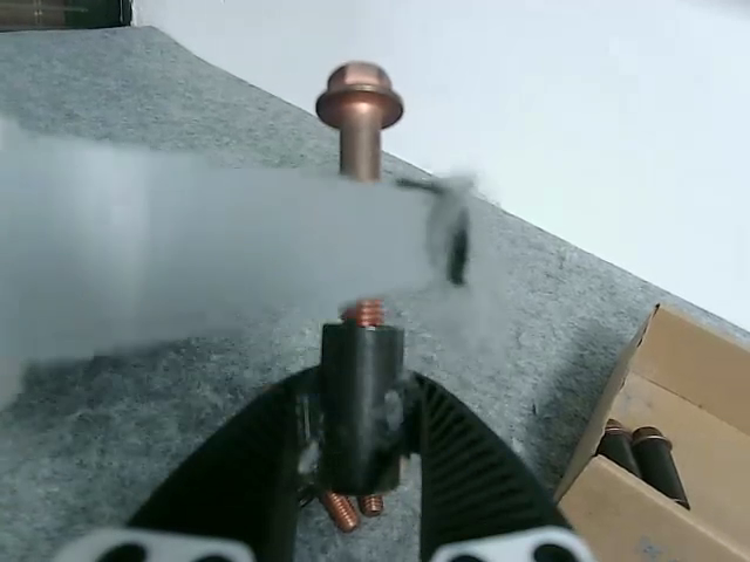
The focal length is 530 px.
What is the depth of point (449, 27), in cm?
45.1
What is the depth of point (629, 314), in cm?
39.2
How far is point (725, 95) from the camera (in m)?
0.37
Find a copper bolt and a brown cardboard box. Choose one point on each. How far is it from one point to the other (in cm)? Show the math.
Copper bolt: pixel (358, 104), depth ≈ 11.4 cm
Brown cardboard box: pixel (681, 377), depth ≈ 31.9 cm
Gap in the image plane ≈ 20.6 cm
Depth gap = 31.9 - 11.4 = 20.5 cm
Total distance = √(gap in the image plane² + depth gap²) = √(20.6² + 20.5²) = 29.1 cm
